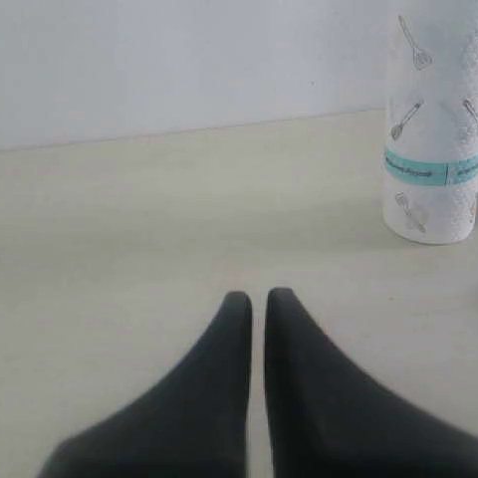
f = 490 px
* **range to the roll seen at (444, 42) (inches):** 13.1
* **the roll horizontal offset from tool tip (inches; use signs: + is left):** -4.9
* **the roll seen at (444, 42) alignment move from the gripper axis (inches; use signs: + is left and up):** [-4.9, 2.6]
